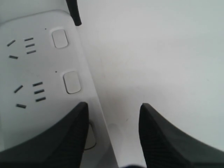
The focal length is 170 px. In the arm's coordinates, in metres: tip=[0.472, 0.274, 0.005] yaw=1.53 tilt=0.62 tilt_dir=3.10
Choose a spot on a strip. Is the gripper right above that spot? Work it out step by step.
Strip: pixel (42, 69)
Going straight down, the gripper lands at: (112, 124)
Gap right in the image ≈ -0.054 m
Gap up in the image ≈ 0.038 m
Image right, in the arm's axes = (cos(yaw), sin(yaw)) = (cos(1.53), sin(1.53)) = (0.041, 0.999)
Image up, in the arm's axes = (-sin(yaw), cos(yaw)) = (-0.999, 0.041)
Move = gap right × image right + gap up × image up = -0.054 × (0.041, 0.999) + 0.038 × (-0.999, 0.041) = (-0.040, -0.052) m
Target = tip + move = (0.472, 0.274) + (-0.040, -0.052) = (0.432, 0.222) m
Length of the move = √((-0.040)² + (-0.052)²) = 0.066 m
Lined up (within 0.02 m)? 0.066 ≥ 0.02, so no
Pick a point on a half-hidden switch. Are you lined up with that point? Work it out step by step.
Half-hidden switch: pixel (91, 138)
Going straight down, the gripper lands at: (112, 124)
Gap right in the image ≈ -0.015 m
Gap up in the image ≈ -0.009 m
Image right, in the arm's axes = (cos(yaw), sin(yaw)) = (cos(1.53), sin(1.53)) = (0.041, 0.999)
Image up, in the arm's axes = (-sin(yaw), cos(yaw)) = (-0.999, 0.041)
Move = gap right × image right + gap up × image up = -0.015 × (0.041, 0.999) + (-0.009) × (-0.999, 0.041) = (0.008, -0.015) m
Target = tip + move = (0.472, 0.274) + (0.008, -0.015) = (0.480, 0.259) m
Length of the move = √(0.008² + (-0.015)²) = 0.017 m
Lined up (within 0.02 m)? 0.017 < 0.02, so yes
